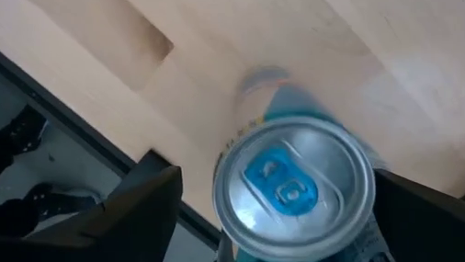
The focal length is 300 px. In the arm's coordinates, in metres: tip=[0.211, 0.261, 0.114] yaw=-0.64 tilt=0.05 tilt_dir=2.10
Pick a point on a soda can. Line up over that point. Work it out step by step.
Soda can: at (293, 199)
Going straight down, the gripper lands at: (276, 175)
Error right in the picture: about 0.004 m
Error up in the picture: about 0.001 m
Picture right, in the arm's axes = (cos(yaw), sin(yaw)) = (cos(-0.64), sin(-0.64)) = (0.802, -0.597)
Picture up, in the arm's axes = (-sin(yaw), cos(yaw)) = (0.597, 0.802)
Move = error right * picture right + error up * picture up = 0.004 * (0.802, -0.597) + 0.001 * (0.597, 0.802) = (0.004, -0.002) m
Goal = tip + move = (0.211, 0.261) + (0.004, -0.002) = (0.215, 0.259) m
Distance to move = sqrt(0.004^2 + (-0.002)^2) = 0.004 m
Lined up before the move (within 0.02 m)? 0.004 < 0.02, so yes
